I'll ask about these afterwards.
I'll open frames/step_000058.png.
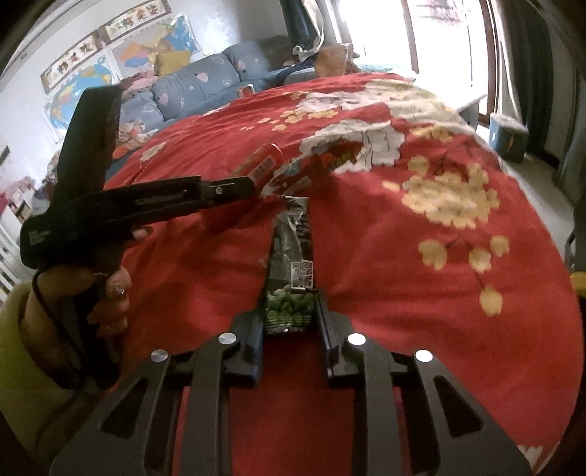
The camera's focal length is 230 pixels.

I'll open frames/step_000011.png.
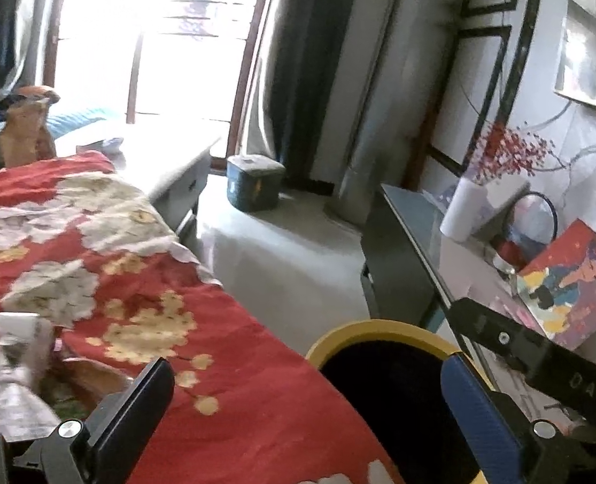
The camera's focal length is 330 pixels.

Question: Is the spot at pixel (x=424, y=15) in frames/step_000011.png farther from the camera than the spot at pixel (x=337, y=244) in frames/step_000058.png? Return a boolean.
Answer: True

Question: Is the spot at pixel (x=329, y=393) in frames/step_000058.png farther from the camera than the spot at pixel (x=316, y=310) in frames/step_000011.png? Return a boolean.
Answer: False

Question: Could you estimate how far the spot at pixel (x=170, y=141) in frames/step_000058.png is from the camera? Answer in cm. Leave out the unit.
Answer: 43.1

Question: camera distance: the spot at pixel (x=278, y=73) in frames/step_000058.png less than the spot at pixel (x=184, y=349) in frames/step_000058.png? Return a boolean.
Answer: False

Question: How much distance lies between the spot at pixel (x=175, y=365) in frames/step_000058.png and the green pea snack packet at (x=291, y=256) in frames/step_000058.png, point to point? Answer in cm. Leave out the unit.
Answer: 7.6

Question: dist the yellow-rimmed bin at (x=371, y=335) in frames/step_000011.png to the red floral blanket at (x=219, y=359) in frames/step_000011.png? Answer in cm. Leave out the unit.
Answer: 23.3

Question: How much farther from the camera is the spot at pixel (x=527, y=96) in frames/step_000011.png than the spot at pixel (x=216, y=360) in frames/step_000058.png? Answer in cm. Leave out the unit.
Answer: 88.5

